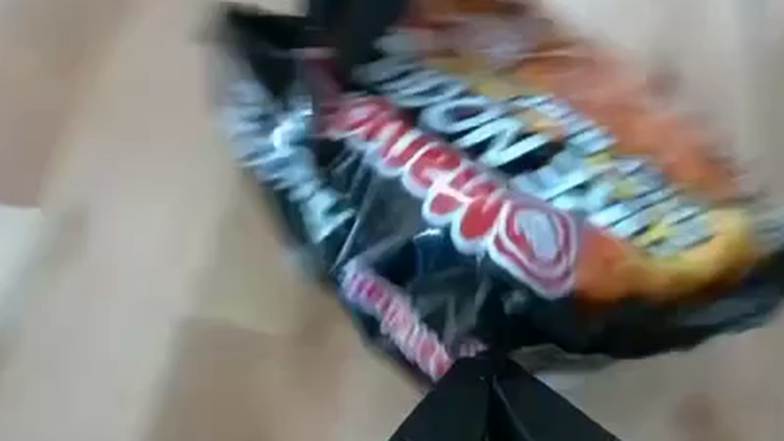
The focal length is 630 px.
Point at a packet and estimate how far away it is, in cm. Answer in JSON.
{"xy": [521, 214], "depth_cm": 12.6}
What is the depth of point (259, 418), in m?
0.158
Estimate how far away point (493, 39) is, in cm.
16.8
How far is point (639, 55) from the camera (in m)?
0.234
